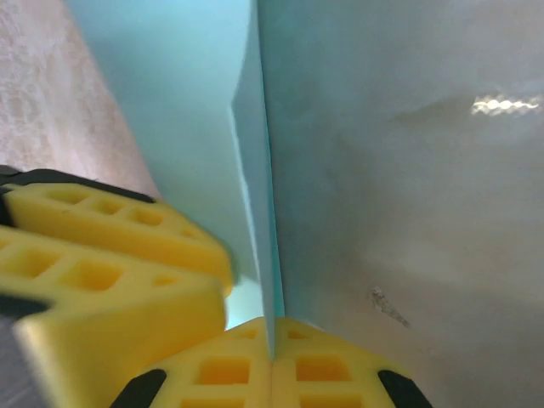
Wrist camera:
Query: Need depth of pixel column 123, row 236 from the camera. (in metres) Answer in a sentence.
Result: It's roughly 0.09 meters from the lens.
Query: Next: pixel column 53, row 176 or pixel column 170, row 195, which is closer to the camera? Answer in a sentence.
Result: Pixel column 53, row 176 is in front.
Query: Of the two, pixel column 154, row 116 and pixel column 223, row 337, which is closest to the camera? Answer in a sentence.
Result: Pretty sure it's pixel column 223, row 337.
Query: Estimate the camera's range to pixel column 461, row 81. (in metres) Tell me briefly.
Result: About 0.06 meters.
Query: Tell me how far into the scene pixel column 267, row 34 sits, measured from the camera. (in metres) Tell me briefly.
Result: Somewhere near 0.09 meters.
